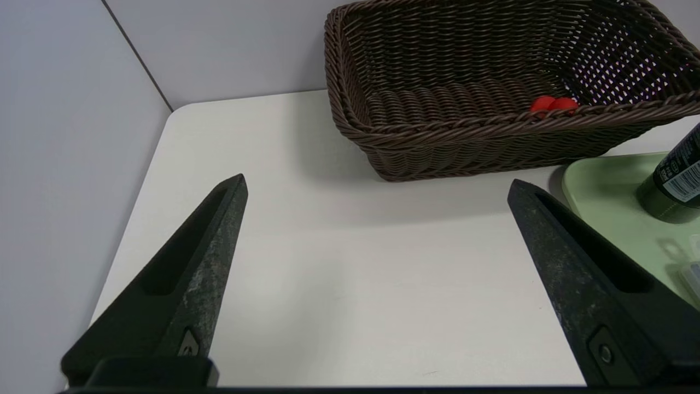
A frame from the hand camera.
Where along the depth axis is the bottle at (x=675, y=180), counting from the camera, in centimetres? I'd estimate 27.6 cm.
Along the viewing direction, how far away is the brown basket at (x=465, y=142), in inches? That's 11.0 in.
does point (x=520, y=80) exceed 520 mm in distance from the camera no
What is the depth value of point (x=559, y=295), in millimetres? Maybe 92 mm.
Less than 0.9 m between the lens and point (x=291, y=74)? yes
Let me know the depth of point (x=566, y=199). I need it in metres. I'd say 0.319 m.
